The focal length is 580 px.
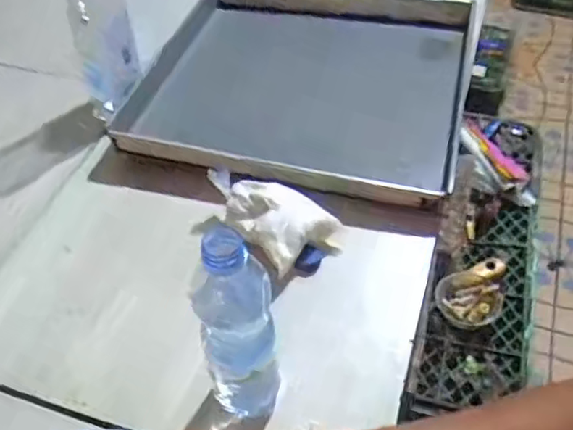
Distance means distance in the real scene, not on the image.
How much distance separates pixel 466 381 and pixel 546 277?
112.1cm

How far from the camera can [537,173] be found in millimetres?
1035

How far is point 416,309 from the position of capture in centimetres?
70.4

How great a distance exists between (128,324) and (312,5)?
2.139 feet

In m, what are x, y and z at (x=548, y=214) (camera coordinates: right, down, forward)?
(0.859, -0.002, 1.922)

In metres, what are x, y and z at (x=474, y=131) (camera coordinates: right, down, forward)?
(0.335, -0.149, 1.044)

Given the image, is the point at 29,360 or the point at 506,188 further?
the point at 506,188

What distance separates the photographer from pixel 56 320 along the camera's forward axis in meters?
0.664

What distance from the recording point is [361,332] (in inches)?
27.63

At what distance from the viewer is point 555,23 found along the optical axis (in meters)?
2.590

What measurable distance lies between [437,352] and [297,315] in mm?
227

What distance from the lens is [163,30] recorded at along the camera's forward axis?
1450 millimetres

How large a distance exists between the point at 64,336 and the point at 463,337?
52.2 cm

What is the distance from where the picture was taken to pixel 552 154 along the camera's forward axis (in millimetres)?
2143

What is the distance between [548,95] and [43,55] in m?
1.995

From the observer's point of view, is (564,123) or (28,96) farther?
(564,123)

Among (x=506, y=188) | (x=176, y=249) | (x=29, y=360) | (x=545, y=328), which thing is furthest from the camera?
(x=545, y=328)

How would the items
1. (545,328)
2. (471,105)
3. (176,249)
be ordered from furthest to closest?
(471,105) → (545,328) → (176,249)

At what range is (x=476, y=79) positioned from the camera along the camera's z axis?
7.154 ft

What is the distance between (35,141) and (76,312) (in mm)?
303

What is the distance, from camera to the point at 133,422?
2.199 ft

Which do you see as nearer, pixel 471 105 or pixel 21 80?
pixel 21 80

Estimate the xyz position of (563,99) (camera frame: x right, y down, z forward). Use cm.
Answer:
(111.6, -46.4, 236.2)
